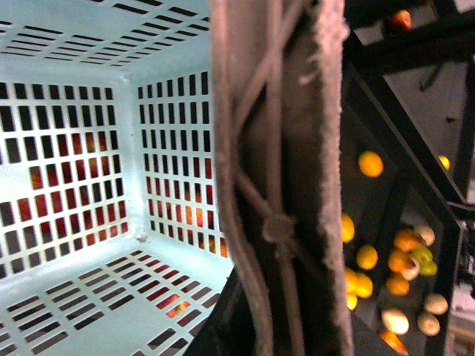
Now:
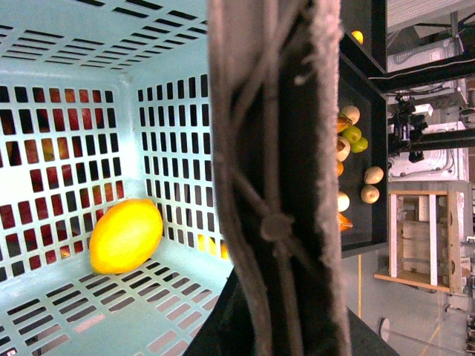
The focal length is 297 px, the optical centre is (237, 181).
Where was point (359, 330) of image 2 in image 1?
on the gripper
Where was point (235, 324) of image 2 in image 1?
on the gripper
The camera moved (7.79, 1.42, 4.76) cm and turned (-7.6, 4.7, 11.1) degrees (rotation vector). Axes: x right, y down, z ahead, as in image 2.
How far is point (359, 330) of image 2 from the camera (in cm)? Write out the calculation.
Match in image 1: it moves with the camera, so can't triangulate
Depth ~ 5.7 cm
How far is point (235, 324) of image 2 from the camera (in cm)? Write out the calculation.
Match in image 1: it moves with the camera, so can't triangulate
Depth ~ 5.6 cm
